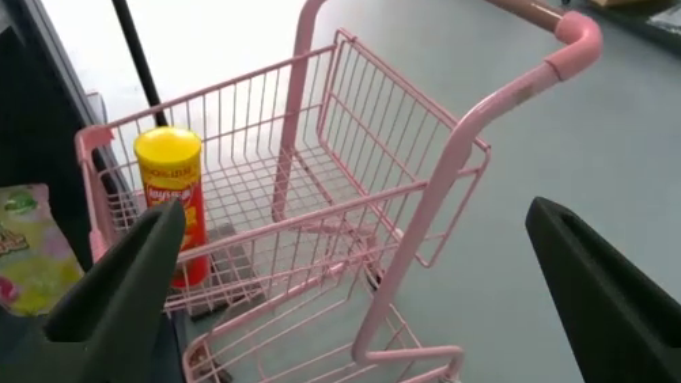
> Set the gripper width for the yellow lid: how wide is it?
about 6.7 centimeters
